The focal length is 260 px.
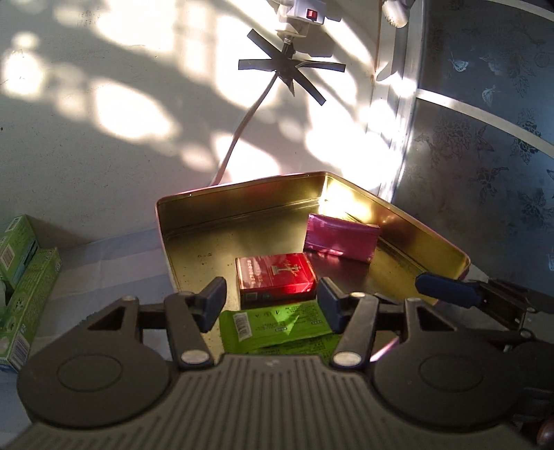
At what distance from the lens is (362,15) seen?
0.394 meters

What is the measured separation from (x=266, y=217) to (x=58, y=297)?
34.8 centimetres

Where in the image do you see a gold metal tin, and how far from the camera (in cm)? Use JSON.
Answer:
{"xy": [242, 193], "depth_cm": 40.4}

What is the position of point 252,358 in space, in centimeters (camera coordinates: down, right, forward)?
(3.5, -0.5, 6.2)

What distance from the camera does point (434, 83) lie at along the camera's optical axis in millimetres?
419

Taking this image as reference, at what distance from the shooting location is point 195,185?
41.8 cm

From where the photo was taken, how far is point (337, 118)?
504 mm

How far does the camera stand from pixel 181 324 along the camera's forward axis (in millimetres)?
77

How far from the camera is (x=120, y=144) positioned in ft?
1.038

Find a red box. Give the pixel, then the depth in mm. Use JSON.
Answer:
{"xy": [275, 277], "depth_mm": 282}

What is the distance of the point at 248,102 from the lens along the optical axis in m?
0.391

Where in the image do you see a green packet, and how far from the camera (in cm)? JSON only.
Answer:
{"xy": [277, 325], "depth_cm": 22.0}

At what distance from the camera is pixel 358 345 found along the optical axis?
6.7cm

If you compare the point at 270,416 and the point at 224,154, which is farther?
the point at 224,154

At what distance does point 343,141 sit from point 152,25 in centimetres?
45.0

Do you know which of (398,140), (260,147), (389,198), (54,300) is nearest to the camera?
(54,300)

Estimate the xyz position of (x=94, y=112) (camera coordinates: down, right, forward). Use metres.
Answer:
(-0.153, -0.243, 0.272)

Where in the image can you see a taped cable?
(242, 127)

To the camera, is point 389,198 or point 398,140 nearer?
point 398,140

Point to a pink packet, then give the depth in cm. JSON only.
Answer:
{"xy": [341, 237], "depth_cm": 33.8}

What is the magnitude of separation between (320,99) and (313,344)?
1.424 ft

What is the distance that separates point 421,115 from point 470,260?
1.285 ft

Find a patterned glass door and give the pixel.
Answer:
(485, 138)
